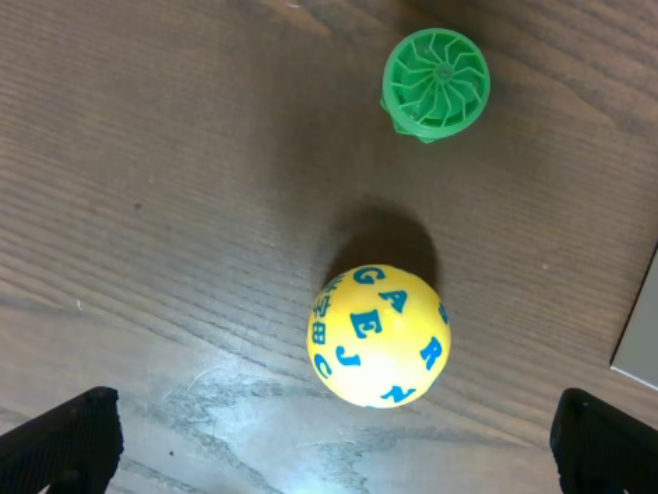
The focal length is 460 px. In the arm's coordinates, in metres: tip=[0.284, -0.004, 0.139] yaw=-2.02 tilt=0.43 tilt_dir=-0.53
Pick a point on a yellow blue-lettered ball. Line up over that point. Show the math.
Yellow blue-lettered ball: at (377, 321)
Spot straight below the gripper: (318, 325)
Offset right in the picture ~ 0.023 m
Offset up in the picture ~ 0.005 m
Picture right, in the arm's axes = (cos(yaw), sin(yaw)) = (cos(-2.02), sin(-2.02)) = (-0.434, -0.901)
Picture up, in the arm's axes = (-sin(yaw), cos(yaw)) = (0.901, -0.434)
Move = offset right * picture right + offset up * picture up = 0.023 * (-0.434, -0.901) + 0.005 * (0.901, -0.434) = (-0.005, -0.023) m
Goal = tip + move = (0.284, -0.004) + (-0.005, -0.023) = (0.279, -0.027) m
Length of the move = sqrt((-0.005)**2 + (-0.023)**2) = 0.024 m
Lined up before moving (within 0.02 m)? 0.024 >= 0.02, so no
